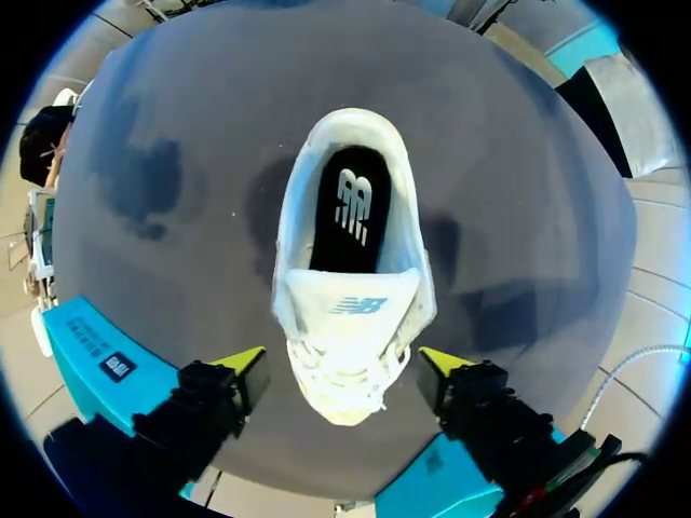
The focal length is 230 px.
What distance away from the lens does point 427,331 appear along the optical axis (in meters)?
0.241

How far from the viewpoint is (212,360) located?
0.251 metres

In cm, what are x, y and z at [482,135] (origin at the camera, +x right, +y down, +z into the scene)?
(16.4, -15.3, 20.2)

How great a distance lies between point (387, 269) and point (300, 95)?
206 mm

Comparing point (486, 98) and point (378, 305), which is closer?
point (378, 305)

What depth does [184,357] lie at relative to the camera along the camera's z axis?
0.825 ft

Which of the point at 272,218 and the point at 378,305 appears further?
the point at 272,218

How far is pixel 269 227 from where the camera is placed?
222 millimetres

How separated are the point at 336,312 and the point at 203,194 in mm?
208

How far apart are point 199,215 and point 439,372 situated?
10.47 inches

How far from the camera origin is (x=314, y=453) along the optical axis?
0.282 m

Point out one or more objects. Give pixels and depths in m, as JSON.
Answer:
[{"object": "shoe", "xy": [409, 243], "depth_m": 0.138}, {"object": "desk", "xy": [185, 162], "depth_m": 0.207}]

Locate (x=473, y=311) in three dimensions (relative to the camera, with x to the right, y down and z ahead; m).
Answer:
(0.155, 0.056, 0.238)

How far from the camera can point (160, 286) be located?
23.4 centimetres

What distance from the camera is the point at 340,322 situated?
4.93 inches

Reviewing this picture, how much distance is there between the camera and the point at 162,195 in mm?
213

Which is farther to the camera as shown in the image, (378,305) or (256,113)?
(256,113)

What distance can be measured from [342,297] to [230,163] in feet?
0.651
